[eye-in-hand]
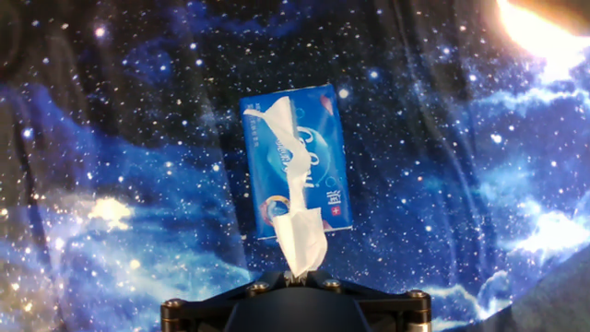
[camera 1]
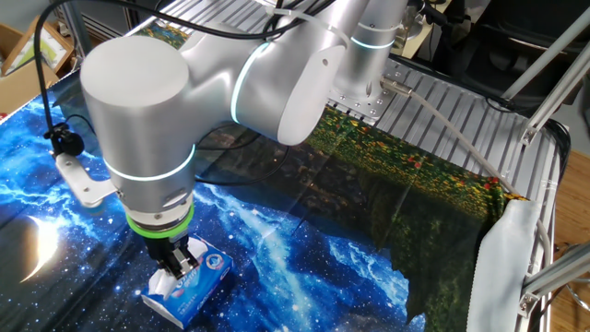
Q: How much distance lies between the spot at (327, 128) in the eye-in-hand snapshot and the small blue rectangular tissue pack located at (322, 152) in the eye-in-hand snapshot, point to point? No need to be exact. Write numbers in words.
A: Two centimetres
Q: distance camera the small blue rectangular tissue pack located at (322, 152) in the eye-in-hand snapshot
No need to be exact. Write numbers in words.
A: Thirty-nine centimetres
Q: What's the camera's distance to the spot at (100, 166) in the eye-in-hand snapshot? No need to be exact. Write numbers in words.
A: Forty-six centimetres
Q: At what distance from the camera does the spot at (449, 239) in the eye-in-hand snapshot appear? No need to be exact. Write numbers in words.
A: Forty-three centimetres
